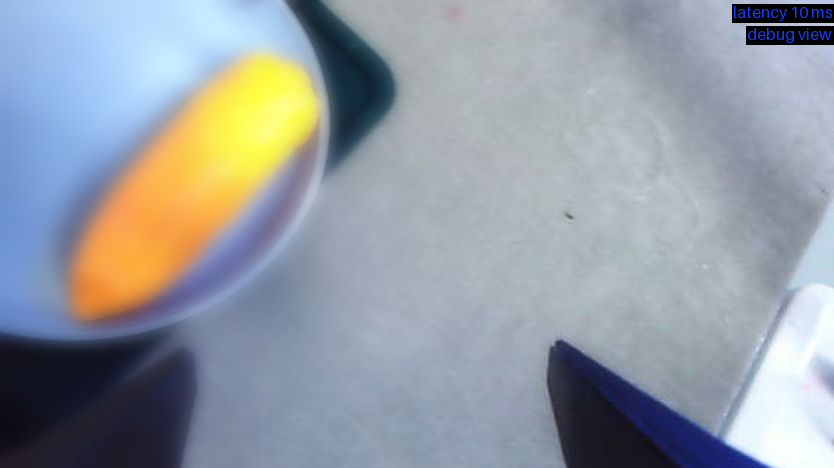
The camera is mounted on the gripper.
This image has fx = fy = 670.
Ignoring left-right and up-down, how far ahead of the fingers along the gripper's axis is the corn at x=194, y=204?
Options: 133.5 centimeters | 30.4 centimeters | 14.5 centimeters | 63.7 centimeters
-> 14.5 centimeters
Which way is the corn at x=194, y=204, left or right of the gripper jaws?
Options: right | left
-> left
